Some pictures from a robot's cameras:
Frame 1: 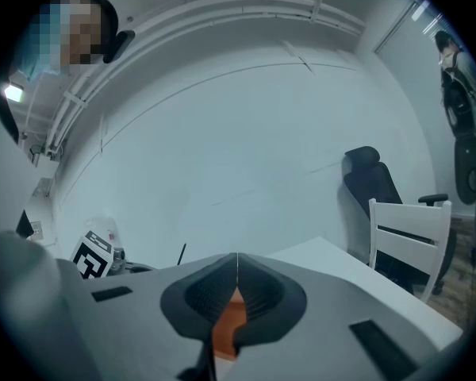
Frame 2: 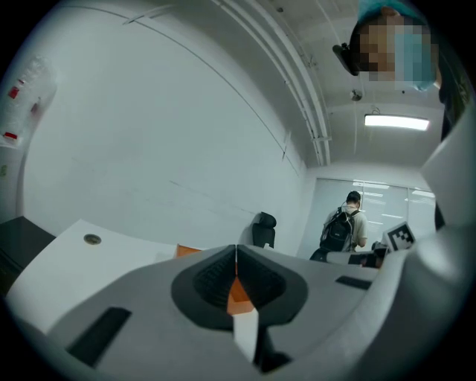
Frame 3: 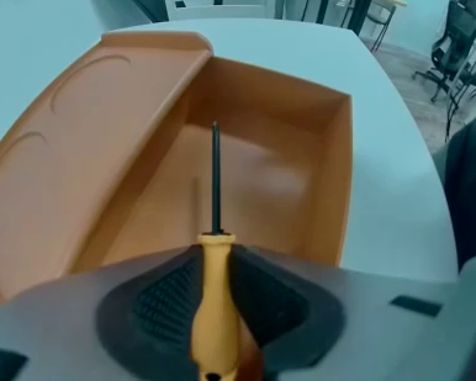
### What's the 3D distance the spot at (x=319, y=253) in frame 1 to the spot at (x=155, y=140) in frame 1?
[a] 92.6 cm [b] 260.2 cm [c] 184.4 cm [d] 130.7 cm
d

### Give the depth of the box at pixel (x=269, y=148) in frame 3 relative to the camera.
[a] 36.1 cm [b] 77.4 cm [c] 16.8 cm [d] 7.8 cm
c

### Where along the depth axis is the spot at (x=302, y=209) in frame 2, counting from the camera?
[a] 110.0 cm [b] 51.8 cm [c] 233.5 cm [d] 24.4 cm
c

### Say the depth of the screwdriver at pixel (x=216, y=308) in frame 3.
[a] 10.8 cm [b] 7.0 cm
a

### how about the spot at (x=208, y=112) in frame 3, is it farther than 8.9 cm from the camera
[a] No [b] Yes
b

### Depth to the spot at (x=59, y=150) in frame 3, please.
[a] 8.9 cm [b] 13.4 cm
a

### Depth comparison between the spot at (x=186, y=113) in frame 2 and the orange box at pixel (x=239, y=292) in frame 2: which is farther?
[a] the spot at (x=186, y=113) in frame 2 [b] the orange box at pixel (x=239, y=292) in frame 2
a

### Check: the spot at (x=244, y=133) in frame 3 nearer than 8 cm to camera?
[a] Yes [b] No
b

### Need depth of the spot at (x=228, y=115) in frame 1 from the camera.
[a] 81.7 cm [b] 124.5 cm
a

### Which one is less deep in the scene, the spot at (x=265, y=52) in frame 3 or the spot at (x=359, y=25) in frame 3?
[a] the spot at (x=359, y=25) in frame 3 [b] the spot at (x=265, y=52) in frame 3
b

